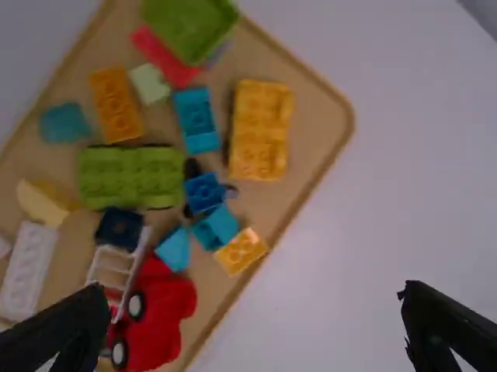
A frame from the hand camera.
1. Tell me the end-effector-frame translation to the red vehicle at (159,313).
left by 0.087m, down by 0.149m, forward by 0.125m
2. Tell me the end-effector-frame translation to the orange brick at (117,105).
left by 0.126m, up by 0.020m, forward by 0.211m
3. From the wrist camera, does the small yellow brick at (241,249) show up left or right of the gripper?
left
4. How far in the gripper's pointing direction does the small yellow brick at (241,249) lie beyond the fingertips?
~0.174m
